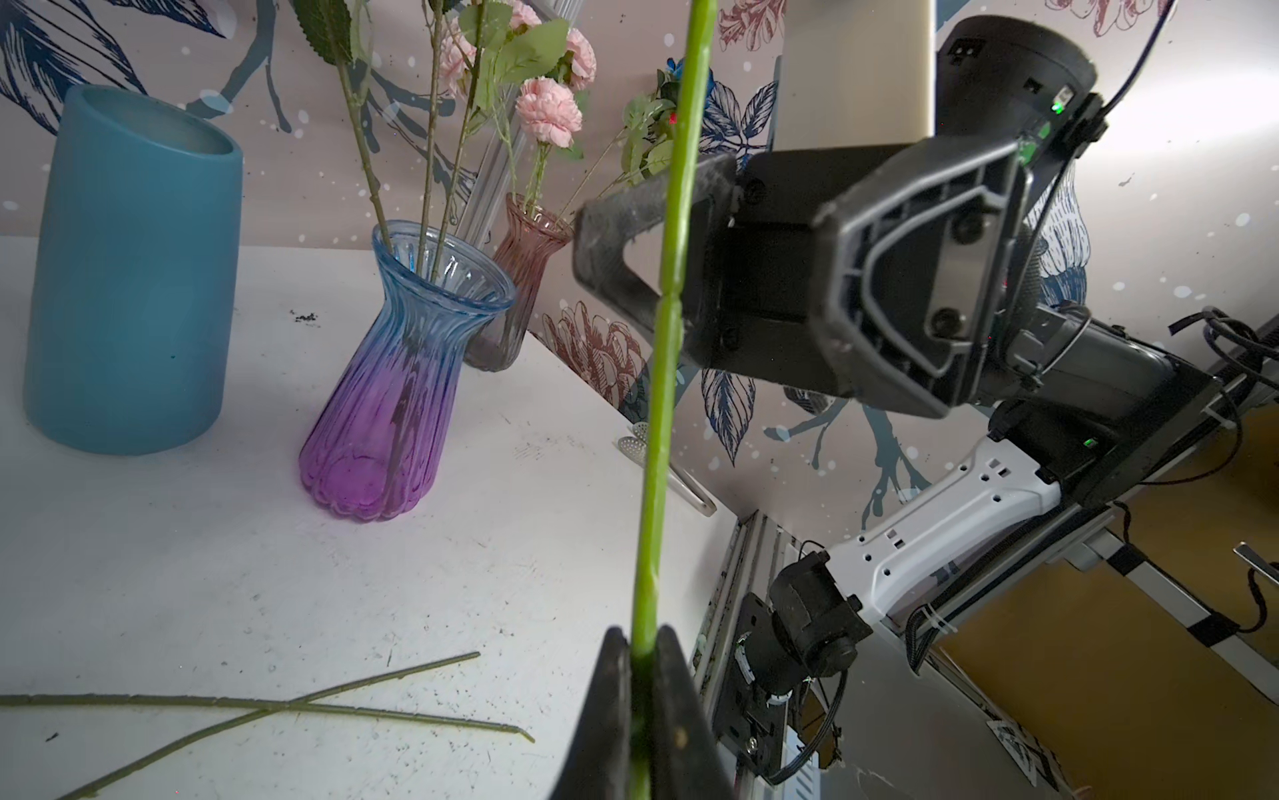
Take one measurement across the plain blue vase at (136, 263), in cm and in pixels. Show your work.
Real size: about 22.3 cm
Edges: (115, 455), (155, 98)
Apparent size = sqrt((155 - 115)^2 + (455 - 98)^2) = 359 px
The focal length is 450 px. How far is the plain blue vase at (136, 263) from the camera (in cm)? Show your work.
Depth = focal length * real size / apparent size = 450 * 22.3 / 359 = 28.0 cm
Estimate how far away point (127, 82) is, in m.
0.42
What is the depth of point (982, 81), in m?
0.17
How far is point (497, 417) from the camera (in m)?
0.59
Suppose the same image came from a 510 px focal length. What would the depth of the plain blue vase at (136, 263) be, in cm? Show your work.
Depth = focal length * real size / apparent size = 510 * 22.3 / 359 = 31.7 cm
